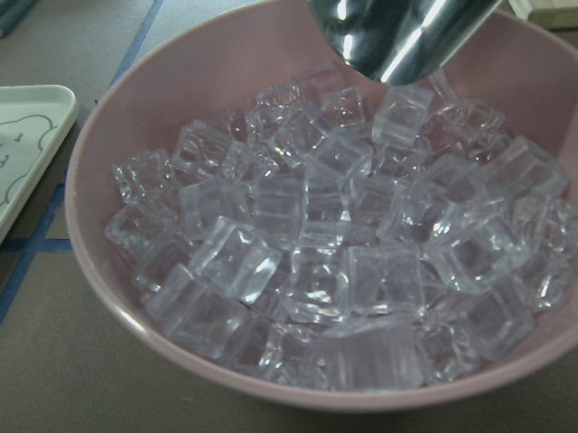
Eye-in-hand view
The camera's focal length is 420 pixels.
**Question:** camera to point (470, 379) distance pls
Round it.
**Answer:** 0.10 meters

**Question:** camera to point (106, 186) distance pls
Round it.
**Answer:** 0.17 meters

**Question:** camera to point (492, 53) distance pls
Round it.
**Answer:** 0.19 meters

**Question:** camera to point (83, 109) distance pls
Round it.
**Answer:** 0.34 meters

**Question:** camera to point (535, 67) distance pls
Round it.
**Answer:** 0.18 meters

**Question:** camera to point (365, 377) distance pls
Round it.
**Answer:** 0.12 meters

